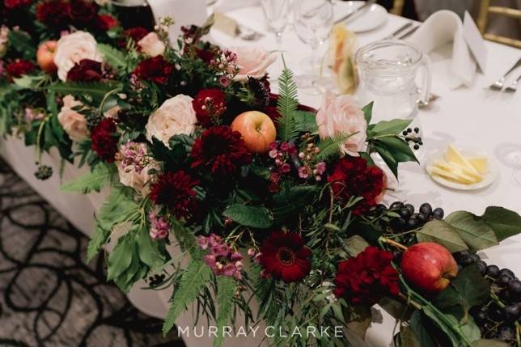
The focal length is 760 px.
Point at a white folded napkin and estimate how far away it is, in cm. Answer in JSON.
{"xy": [444, 35], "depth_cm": 148.3}
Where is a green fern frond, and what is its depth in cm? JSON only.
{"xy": [287, 105], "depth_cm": 108.6}
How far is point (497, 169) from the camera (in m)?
1.205
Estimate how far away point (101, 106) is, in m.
1.260
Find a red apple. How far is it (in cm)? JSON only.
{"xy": [429, 267], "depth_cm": 92.9}
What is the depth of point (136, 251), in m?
1.145
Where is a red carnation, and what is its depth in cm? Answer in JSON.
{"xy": [366, 277], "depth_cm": 90.4}
